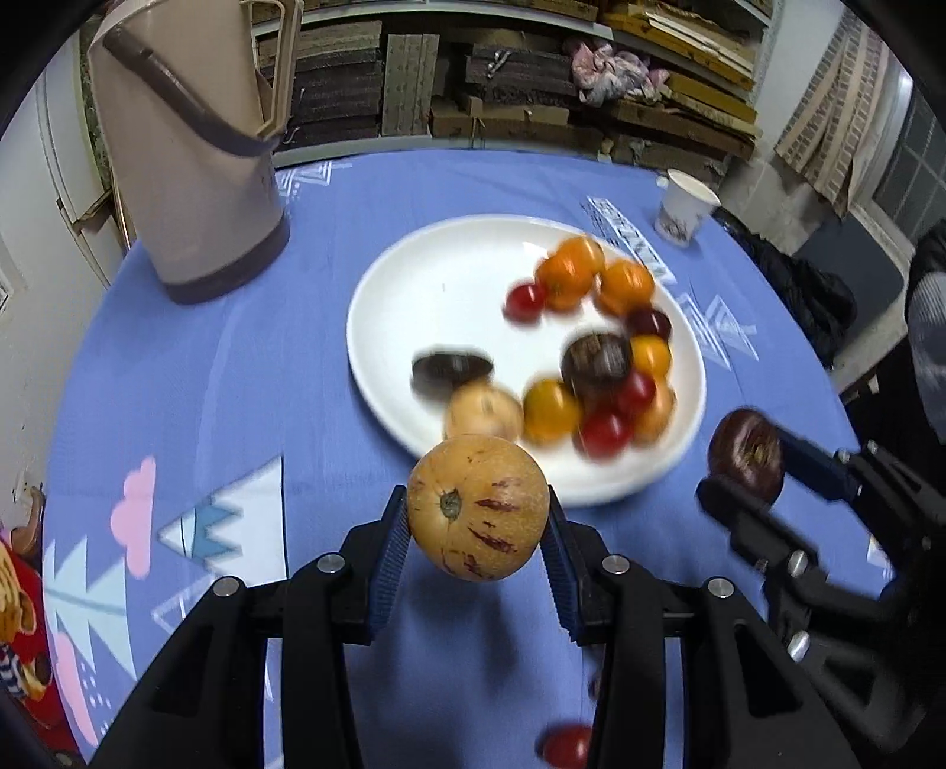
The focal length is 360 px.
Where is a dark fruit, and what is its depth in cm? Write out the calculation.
Position in the image: (438, 375)
Edges: (412, 374), (490, 374)
Size in pixels = 490 − 412 = 78 px
Real size ≈ 4.5 cm
Distance = focal length × real size ÷ size in pixels = 360 × 4.5 ÷ 78 = 20.8 cm
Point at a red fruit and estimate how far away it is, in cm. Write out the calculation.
Position in the image: (527, 297)
Edges: (507, 295), (543, 307)
Size in pixels = √((543 − 507)² + (307 − 295)²) = 38 px
Real size ≈ 2.8 cm
Distance = focal length × real size ÷ size in pixels = 360 × 2.8 ÷ 38 = 26.5 cm
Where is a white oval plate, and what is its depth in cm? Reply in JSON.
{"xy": [438, 287], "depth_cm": 28.4}
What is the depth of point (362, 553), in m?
0.085
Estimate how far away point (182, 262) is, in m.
0.232
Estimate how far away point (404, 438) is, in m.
0.183
